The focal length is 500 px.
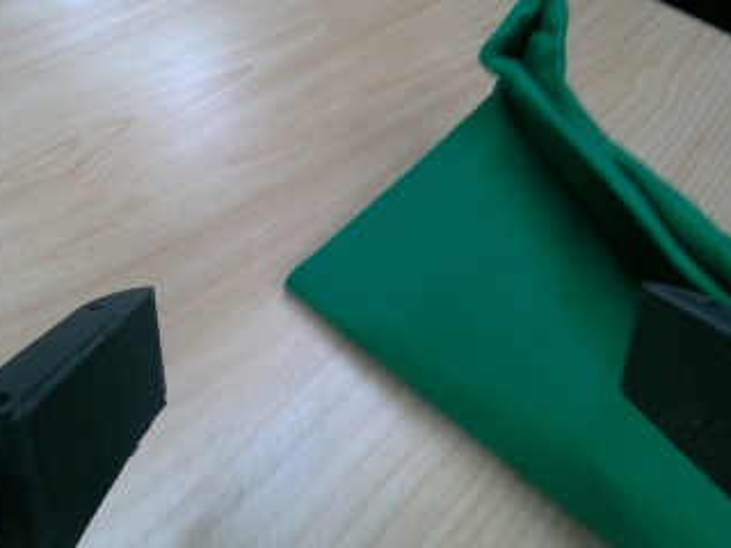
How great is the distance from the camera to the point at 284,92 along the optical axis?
0.831 ft

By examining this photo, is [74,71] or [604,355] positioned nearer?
[604,355]

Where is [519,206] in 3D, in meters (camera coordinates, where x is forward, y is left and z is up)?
(0.201, -0.061, 0.027)

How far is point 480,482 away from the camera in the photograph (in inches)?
6.22

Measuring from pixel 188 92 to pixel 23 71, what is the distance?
7.8 cm

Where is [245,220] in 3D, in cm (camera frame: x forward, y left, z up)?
(20.1, 4.9, 2.2)

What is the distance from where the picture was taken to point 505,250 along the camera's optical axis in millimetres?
195

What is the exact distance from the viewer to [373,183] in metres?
0.23

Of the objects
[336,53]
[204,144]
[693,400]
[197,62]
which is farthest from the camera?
[336,53]

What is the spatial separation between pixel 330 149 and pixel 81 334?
0.18 metres

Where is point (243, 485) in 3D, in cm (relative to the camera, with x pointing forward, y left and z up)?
(14.5, 3.6, -6.3)

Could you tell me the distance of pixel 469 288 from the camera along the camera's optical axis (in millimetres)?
188

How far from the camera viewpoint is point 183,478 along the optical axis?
0.14m

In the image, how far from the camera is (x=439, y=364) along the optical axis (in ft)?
0.57

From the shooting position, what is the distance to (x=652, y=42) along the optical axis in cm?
35.3

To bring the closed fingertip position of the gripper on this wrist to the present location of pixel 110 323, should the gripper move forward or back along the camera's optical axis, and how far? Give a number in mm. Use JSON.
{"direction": "back", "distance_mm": 40}

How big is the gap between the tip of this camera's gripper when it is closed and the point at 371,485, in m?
0.07

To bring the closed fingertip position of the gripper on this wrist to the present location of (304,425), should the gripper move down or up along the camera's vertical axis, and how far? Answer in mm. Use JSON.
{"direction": "down", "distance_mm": 41}

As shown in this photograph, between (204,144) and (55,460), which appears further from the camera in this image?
(204,144)

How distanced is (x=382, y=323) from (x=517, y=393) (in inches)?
2.03

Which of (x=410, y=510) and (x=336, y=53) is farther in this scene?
(x=336, y=53)

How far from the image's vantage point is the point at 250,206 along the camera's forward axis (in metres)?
0.21

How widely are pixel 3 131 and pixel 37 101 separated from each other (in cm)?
2.3

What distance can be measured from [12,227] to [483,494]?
192 millimetres

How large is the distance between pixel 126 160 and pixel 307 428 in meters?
0.14

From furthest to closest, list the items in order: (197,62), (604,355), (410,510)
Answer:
(197,62)
(604,355)
(410,510)

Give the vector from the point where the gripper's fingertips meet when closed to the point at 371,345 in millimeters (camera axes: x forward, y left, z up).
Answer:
(62, 2, -18)
